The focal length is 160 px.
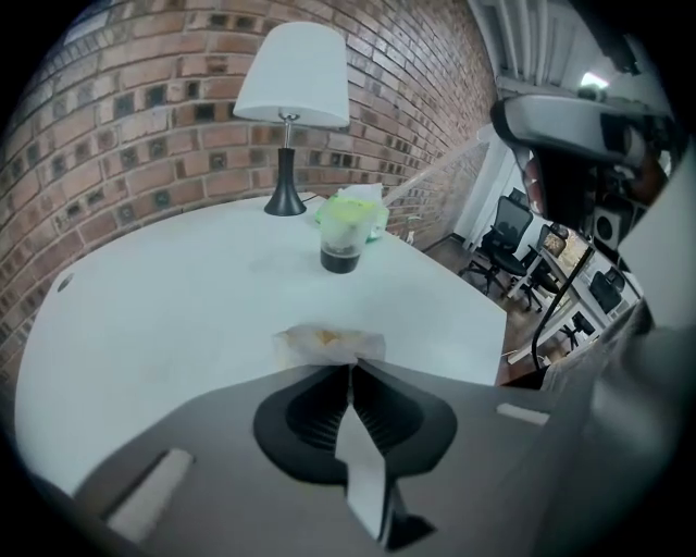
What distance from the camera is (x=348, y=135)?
0.465 metres

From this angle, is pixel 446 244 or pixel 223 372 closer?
pixel 223 372

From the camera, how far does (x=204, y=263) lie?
0.601 ft

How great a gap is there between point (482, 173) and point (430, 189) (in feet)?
6.243

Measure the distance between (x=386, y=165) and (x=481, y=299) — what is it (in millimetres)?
721

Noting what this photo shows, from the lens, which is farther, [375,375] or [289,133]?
[289,133]

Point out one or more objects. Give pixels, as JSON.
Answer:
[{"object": "crumpled tissue", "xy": [326, 344]}]

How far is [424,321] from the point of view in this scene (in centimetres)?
17.2

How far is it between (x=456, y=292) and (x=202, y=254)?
0.386 meters

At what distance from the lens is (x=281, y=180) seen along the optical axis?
30.1 centimetres

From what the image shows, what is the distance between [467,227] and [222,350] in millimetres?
3057

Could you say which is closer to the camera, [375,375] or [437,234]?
[375,375]

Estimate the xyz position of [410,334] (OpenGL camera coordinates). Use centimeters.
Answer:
(6.5, -5.9, -15.7)

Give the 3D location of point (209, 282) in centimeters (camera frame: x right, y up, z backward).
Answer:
(-16.6, -0.6, -16.3)

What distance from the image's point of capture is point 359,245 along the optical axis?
0.658ft

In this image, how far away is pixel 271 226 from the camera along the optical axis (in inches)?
11.07

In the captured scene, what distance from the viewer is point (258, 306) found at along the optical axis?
154mm

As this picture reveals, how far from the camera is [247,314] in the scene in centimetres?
14.4
